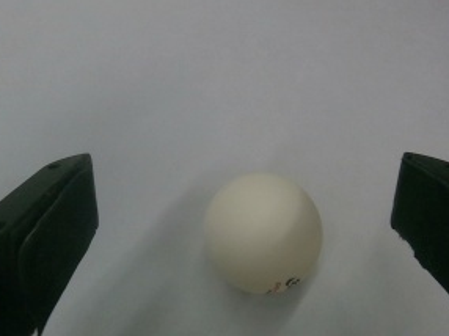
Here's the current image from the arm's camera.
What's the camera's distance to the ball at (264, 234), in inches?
About 4.1 inches.
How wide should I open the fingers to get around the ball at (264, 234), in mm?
About 39 millimetres.
